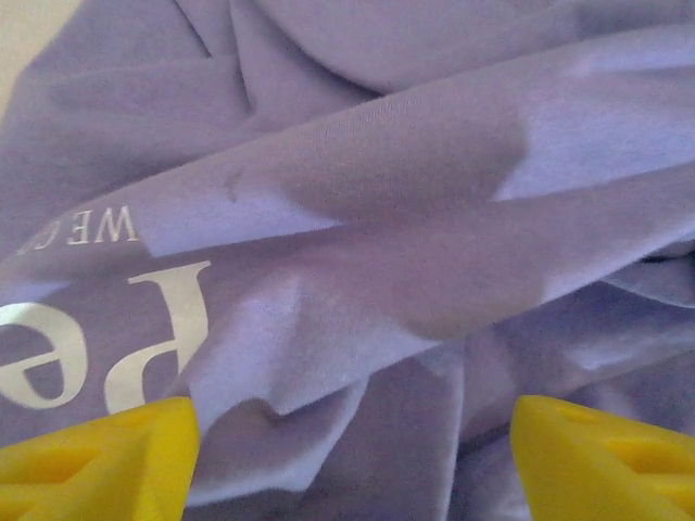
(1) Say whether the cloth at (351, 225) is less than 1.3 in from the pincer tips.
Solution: No.
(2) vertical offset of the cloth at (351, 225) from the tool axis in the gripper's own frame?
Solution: Up 1.3 in.
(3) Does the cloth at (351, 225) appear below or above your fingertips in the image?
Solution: Above.
